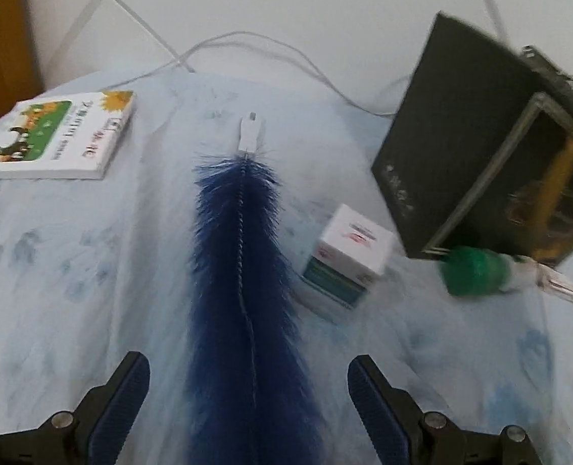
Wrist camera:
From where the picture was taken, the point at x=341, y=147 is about 320 mm away.
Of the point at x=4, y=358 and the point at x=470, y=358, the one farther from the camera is the point at x=470, y=358.
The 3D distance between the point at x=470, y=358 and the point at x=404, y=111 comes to 206 mm.
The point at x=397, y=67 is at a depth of 351 mm.
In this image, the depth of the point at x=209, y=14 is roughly 320 mm.
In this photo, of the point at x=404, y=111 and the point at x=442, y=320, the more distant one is the point at x=404, y=111.
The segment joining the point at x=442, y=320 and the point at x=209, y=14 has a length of 419 mm.
